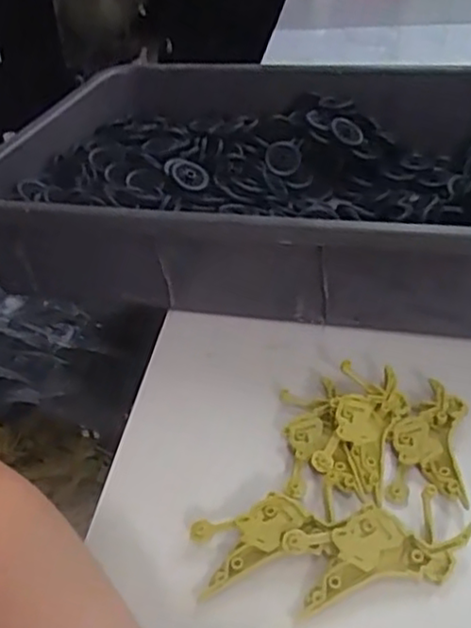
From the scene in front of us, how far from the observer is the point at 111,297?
59.2 centimetres

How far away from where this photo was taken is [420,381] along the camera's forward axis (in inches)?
19.31

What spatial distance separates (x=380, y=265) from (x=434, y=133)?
1.005 ft

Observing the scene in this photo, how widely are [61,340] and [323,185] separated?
35.3 cm

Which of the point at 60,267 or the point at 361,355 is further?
the point at 60,267

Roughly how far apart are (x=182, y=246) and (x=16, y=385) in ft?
1.280

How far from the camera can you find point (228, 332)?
0.550 m

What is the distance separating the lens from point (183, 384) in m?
0.506

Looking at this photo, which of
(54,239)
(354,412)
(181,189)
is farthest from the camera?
(181,189)

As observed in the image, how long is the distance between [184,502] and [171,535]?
24mm

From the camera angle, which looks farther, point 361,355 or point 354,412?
point 361,355

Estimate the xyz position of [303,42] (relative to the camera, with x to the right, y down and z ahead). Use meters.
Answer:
(0.127, -0.501, 1.338)

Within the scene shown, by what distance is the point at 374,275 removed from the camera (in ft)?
1.609

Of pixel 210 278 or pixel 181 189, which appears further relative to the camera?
pixel 181 189

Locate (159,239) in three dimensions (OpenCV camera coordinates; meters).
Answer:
(-0.056, -0.054, 0.522)

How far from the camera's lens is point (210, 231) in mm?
497

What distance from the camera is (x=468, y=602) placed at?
13.74 inches

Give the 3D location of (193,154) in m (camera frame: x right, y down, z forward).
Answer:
(-0.041, -0.153, 0.693)

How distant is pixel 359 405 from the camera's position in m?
0.442

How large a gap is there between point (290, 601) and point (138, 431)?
164mm

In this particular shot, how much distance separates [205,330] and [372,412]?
6.40 inches

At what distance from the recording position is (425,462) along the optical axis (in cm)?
41.1

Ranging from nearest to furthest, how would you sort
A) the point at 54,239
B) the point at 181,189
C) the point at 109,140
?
the point at 54,239, the point at 181,189, the point at 109,140
